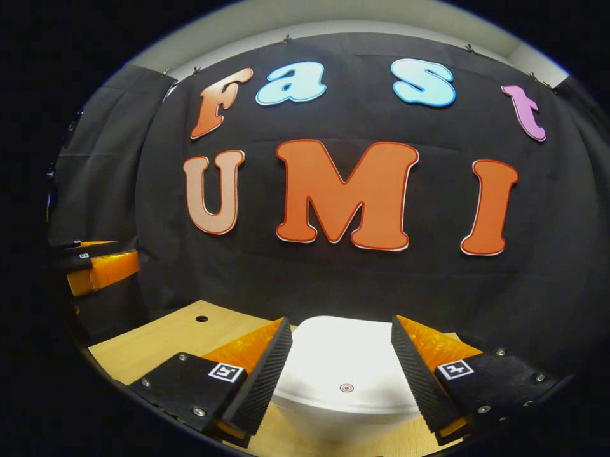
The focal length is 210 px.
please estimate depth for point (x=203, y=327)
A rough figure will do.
Roughly 59 centimetres
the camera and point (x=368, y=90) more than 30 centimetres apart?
Yes
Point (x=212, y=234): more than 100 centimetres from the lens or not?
No
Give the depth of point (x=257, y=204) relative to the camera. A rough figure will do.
Roughly 56 centimetres
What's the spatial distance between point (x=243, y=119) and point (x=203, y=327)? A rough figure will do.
Roughly 79 centimetres
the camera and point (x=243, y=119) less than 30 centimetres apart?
No
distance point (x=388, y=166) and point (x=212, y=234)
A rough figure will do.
Roughly 59 centimetres
